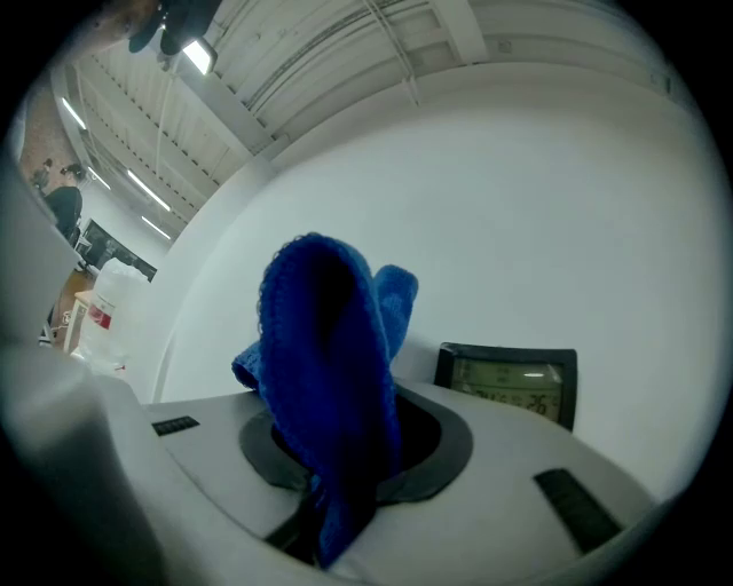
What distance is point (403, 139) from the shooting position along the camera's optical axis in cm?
32.6

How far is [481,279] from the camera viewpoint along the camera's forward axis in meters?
0.11

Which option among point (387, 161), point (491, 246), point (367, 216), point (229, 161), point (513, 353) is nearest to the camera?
point (513, 353)

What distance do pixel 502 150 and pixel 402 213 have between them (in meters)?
0.18

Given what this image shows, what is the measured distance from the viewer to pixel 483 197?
140 millimetres

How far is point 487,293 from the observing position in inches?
4.10

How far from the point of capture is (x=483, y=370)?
0.08m

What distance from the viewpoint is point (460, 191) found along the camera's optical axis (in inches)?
6.28

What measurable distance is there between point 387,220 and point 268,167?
1724 millimetres

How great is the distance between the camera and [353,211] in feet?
0.81

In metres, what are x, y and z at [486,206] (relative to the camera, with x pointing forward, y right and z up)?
(0.134, 0.111, 0.078)

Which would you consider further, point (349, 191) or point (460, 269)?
point (349, 191)

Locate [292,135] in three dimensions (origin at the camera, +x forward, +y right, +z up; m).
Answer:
(1.322, -0.753, 1.562)

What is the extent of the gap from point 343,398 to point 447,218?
0.17 metres

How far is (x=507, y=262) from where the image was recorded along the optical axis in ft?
0.35

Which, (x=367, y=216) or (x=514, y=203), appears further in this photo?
(x=367, y=216)

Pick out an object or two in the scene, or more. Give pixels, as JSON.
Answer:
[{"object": "cloth", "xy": [325, 367]}]

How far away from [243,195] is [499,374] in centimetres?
170.4
